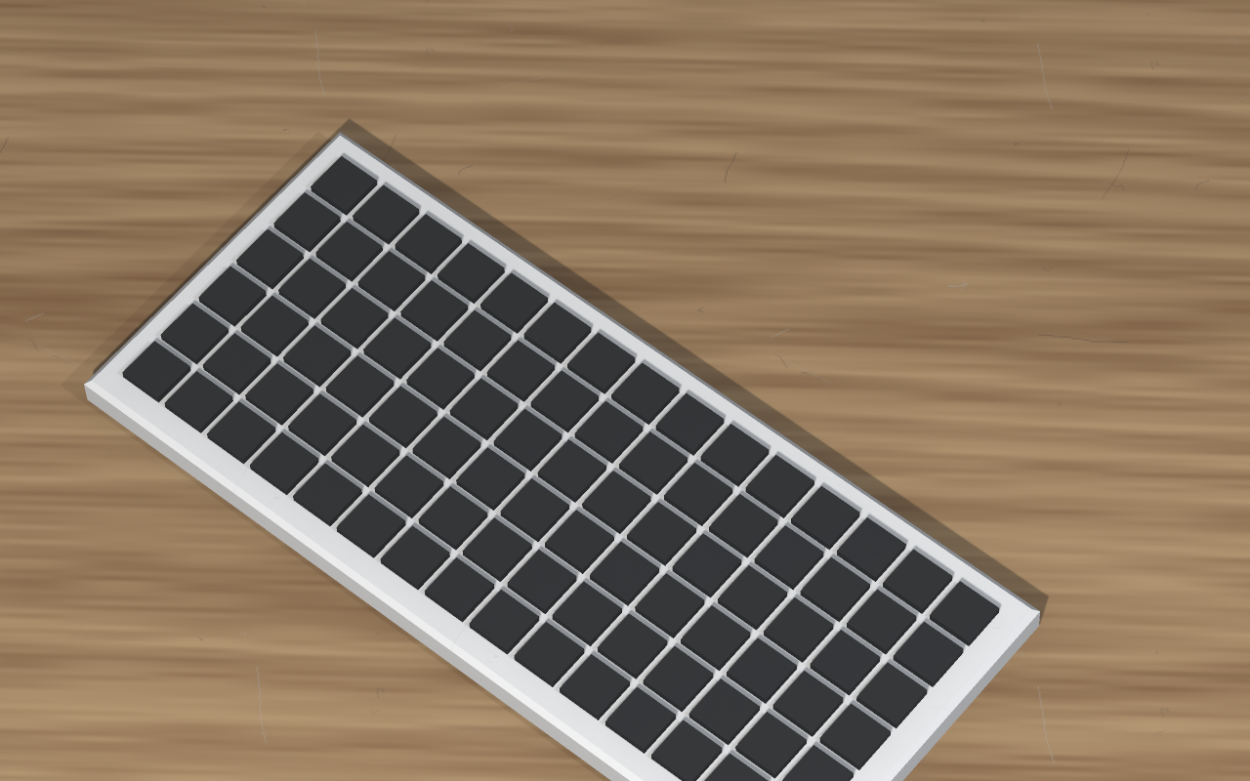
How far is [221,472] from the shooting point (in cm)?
162.8

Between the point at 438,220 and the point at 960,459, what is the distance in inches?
7.72

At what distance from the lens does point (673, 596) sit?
1.59 metres

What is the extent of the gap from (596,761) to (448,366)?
0.498 feet

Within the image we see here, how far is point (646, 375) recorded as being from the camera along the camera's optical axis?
163.9cm

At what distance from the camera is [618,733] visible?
1.57m

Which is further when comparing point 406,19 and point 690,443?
point 406,19

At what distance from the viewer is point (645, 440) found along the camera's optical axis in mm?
1626

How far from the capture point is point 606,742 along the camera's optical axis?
157.2cm

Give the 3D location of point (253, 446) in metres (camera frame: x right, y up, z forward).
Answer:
(-0.123, -0.019, 1.629)

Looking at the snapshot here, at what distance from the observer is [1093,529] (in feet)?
5.33

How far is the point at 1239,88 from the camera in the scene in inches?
67.42

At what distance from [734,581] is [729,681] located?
0.116 ft

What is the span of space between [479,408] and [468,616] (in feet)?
0.25

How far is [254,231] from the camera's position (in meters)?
1.68

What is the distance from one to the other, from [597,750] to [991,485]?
166mm

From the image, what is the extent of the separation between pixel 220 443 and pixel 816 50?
0.26 meters

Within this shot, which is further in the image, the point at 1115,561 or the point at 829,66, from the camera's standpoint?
the point at 829,66

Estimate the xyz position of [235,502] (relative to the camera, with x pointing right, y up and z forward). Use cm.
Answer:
(-12.9, -3.7, 163.1)

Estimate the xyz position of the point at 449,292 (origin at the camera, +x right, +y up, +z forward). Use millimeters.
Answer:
(-59, 33, 1661)
